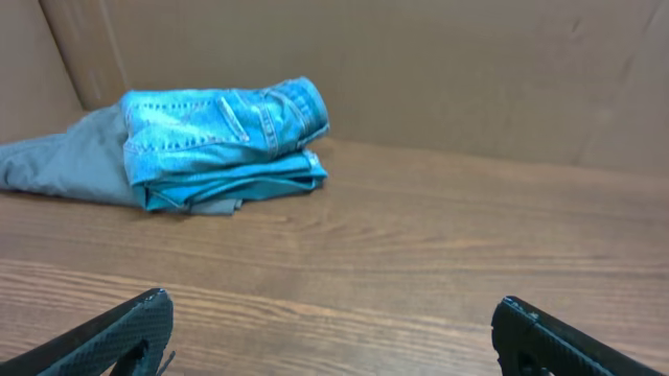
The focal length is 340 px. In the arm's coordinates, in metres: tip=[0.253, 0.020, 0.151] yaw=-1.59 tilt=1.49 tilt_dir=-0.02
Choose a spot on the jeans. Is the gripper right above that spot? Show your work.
Jeans: pixel (225, 141)
Where the gripper would land: below the image
Offset right in the image ~ -0.122 m
Offset up in the image ~ 0.297 m
Image right, in the arm's axes = (cos(yaw), sin(yaw)) = (cos(-1.59), sin(-1.59)) = (-0.019, -1.000)
Image up, in the arm's axes = (-sin(yaw), cos(yaw)) = (1.000, -0.019)
Move = offset right * image right + offset up * image up = -0.122 * (-0.019, -1.000) + 0.297 * (1.000, -0.019) = (0.299, 0.116) m
Target = tip + move = (0.253, 0.020) + (0.299, 0.116) = (0.552, 0.136) m
Length of the move = sqrt(0.299**2 + 0.116**2) = 0.321 m
Lined up (within 0.02 m)? 0.321 >= 0.02, so no
